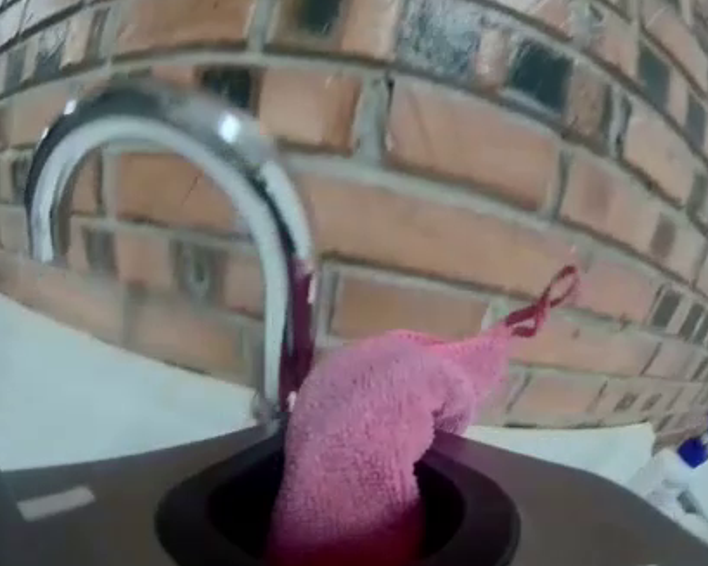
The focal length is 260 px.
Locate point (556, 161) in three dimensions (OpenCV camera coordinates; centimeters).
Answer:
(13.0, -7.9, 13.7)

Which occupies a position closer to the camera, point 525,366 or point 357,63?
point 357,63

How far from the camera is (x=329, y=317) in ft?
0.604

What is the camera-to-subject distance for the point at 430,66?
0.400ft

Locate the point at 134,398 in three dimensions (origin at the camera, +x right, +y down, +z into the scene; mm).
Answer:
(-203, 106, 184)

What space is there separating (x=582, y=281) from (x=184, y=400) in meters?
0.348

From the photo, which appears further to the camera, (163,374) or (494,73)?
(163,374)

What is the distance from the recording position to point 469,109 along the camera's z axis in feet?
0.427

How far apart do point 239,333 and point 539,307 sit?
232 millimetres

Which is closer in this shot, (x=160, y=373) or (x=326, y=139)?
(x=326, y=139)

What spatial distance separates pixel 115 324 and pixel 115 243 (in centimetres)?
8.7

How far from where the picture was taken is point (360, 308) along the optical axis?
0.181m

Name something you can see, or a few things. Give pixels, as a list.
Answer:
- bottle (698, 447)
- faucet (220, 144)
- cloth (369, 447)

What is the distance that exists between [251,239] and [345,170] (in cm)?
7.4

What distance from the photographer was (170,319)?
0.621 ft

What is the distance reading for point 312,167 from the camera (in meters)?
0.146

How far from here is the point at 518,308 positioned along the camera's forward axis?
17.7cm

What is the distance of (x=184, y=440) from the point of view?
6.91 inches
